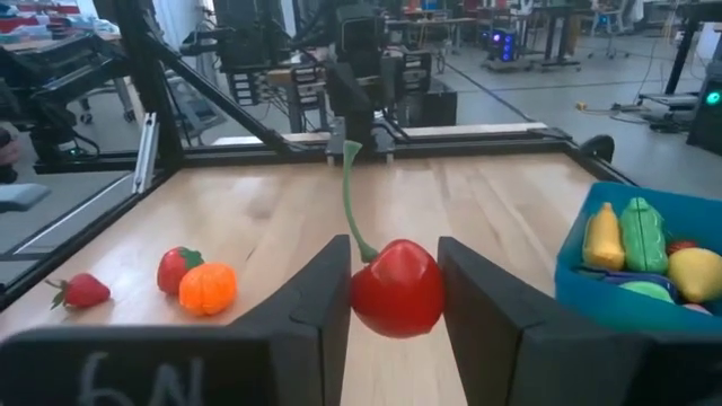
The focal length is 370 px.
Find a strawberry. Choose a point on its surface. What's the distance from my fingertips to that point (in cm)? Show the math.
Where the fingertips would meet: at (396, 264), depth ≈ 10.9 cm
Strawberry: at (84, 292), depth ≈ 36.1 cm
Forward = object depth − fingertip depth = 36.1 − 10.9 = 25.2 cm
Right of the fingertips ≈ -28.6 cm
Down from the fingertips ≈ 7.2 cm
Total distance = √(forward² + right² + down²) = √(25.2² + (-28.6)² + 7.2²) = 38.8 cm
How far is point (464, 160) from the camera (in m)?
0.666
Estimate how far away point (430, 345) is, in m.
0.304
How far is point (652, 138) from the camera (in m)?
3.202
